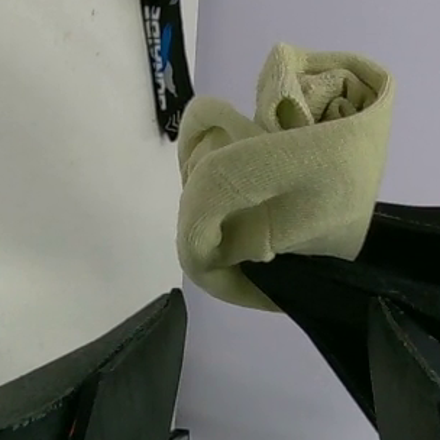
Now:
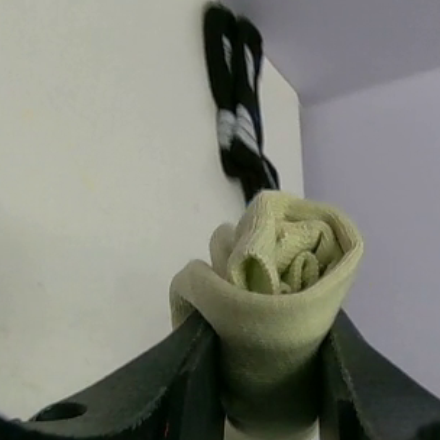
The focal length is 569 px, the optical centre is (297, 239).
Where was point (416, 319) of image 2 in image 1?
hidden
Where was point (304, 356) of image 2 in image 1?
moved
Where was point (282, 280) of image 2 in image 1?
moved
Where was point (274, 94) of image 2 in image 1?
out of view
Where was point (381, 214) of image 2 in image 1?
hidden
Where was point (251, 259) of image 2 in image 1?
moved
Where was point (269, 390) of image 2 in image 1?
moved
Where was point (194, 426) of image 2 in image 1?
on the gripper
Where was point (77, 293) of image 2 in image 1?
out of view
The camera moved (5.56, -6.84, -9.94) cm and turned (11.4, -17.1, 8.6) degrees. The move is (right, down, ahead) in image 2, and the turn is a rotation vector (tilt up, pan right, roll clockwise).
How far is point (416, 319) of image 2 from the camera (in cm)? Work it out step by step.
Same point in image 1: hidden, so can't triangulate
Depth by eye ≈ 78.5 cm
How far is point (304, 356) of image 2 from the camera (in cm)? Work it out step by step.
Same point in image 1: it moved, so can't triangulate
Depth by eye ≈ 11.8 cm
